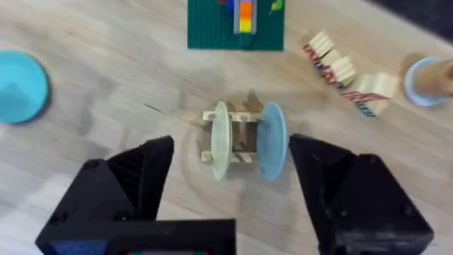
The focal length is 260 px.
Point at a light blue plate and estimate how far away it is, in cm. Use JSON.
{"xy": [24, 87], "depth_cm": 41.4}
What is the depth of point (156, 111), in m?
0.433
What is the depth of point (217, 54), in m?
0.432
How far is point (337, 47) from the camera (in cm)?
44.2
